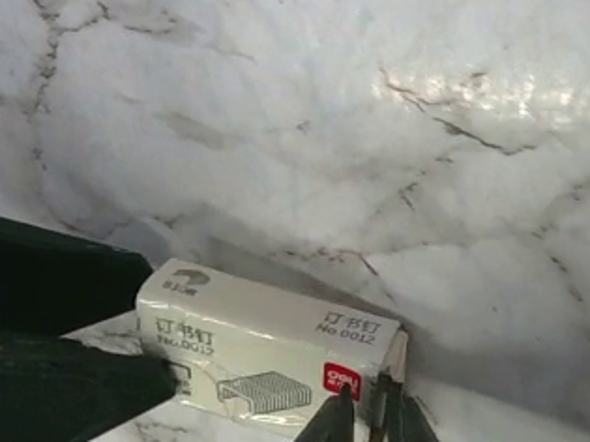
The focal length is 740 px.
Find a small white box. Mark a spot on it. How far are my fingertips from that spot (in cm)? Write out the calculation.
Where the fingertips would meet: at (371, 414), depth ≈ 14.9 cm
Small white box: at (257, 351), depth ≈ 15.5 cm
Forward = object depth - fingertip depth = 15.5 - 14.9 = 0.6 cm
Right of the fingertips ≈ -2.4 cm
Down from the fingertips ≈ -1.2 cm
Distance = sqrt(forward^2 + right^2 + down^2) = sqrt(0.6^2 + (-2.4)^2 + (-1.2)^2) = 2.7 cm
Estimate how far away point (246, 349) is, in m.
0.156
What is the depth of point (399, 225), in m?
0.144
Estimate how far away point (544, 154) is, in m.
0.120
